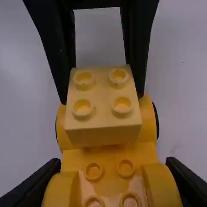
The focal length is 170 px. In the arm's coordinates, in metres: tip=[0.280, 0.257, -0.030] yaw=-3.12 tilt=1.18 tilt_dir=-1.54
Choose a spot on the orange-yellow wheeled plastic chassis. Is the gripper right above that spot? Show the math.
Orange-yellow wheeled plastic chassis: at (110, 152)
Spot straight below the gripper: (115, 167)
Offset right in the picture ~ -0.002 m
Offset up in the picture ~ 0.004 m
Picture right, in the arm's axes = (cos(yaw), sin(yaw)) = (cos(-3.12), sin(-3.12)) = (-1.000, -0.022)
Picture up, in the arm's axes = (-sin(yaw), cos(yaw)) = (0.022, -1.000)
Move = offset right * picture right + offset up * picture up = -0.002 * (-1.000, -0.022) + 0.004 * (0.022, -1.000) = (0.002, -0.004) m
Target = tip + move = (0.280, 0.257) + (0.002, -0.004) = (0.282, 0.253) m
Distance to move = sqrt(0.002**2 + (-0.004)**2) = 0.004 m
Lined up (within 0.02 m)? 0.004 < 0.02, so yes
